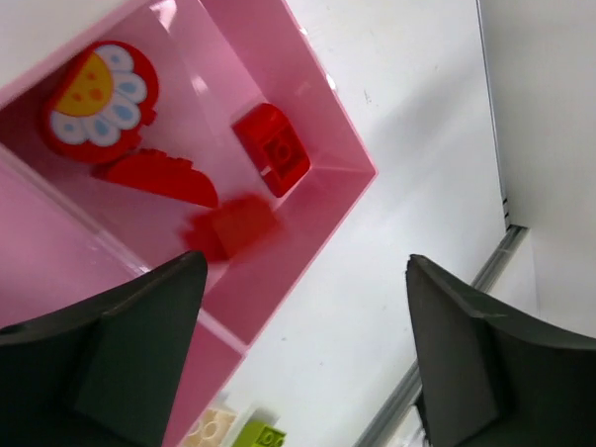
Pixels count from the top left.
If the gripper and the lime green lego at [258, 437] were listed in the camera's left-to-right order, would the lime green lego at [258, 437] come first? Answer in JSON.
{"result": "yes"}
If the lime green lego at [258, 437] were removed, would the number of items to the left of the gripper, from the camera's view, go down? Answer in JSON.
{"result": "yes"}
